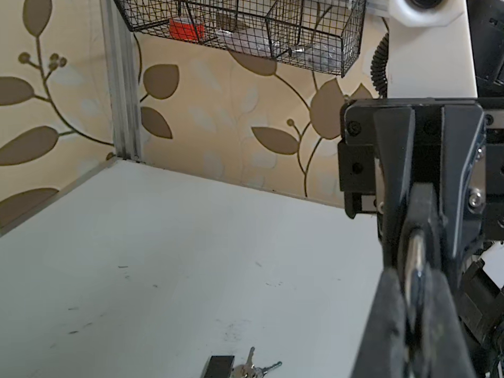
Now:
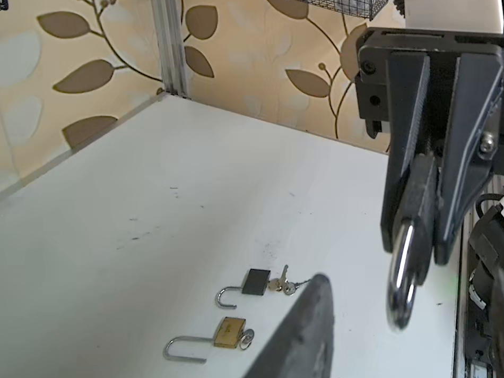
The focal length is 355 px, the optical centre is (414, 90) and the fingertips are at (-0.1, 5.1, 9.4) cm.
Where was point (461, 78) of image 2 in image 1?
[447, 130]
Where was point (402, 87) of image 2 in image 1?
[390, 146]
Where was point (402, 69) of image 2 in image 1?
[389, 126]
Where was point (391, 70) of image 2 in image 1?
[378, 128]
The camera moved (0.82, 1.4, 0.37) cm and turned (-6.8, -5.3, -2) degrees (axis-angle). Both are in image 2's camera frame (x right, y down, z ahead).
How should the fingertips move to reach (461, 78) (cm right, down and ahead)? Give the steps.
Same point in image 1: (447, 130)
Lens distortion: small, but non-square pixels can throw off triangulation
Depth by eye ≈ 15.3 cm
Right of the camera = (x − centre x) × depth / focal length = (461 − 414) × 15.3 / 355 = 2.0 cm
Down from the camera = (y − centre y) × depth / focal length = (78 − 90) × 15.3 / 355 = -0.5 cm
Offset = (right, down, depth) − fingertips = (2.0, -0.5, 15.3) − (-0.1, 5.1, 9.4) = (2.1, -5.6, 5.9) cm
Would the fingertips close on that exact spot? no
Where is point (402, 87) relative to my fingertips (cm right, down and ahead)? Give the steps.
Same point in image 1: (390, 146)
Lens distortion: small, but non-square pixels can throw off triangulation
Depth by eye ≈ 15.7 cm
Right of the camera = (x − centre x) × depth / focal length = (402 − 414) × 15.7 / 355 = -0.5 cm
Down from the camera = (y − centre y) × depth / focal length = (87 − 90) × 15.7 / 355 = -0.1 cm
Offset = (right, down, depth) − fingertips = (-0.5, -0.1, 15.7) − (-0.1, 5.1, 9.4) = (-0.4, -5.2, 6.3) cm
Would the fingertips close on that exact spot? no
